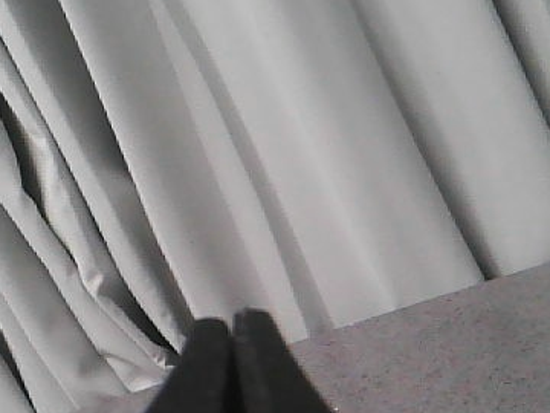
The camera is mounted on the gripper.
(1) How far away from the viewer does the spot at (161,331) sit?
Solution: 79.8 cm
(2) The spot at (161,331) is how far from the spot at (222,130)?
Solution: 22.3 cm
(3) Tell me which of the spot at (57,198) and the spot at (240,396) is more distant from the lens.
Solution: The spot at (57,198)
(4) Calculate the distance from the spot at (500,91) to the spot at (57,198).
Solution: 44.0 cm
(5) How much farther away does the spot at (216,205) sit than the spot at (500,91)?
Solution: 10.3 cm
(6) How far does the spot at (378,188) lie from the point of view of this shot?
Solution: 72.3 cm
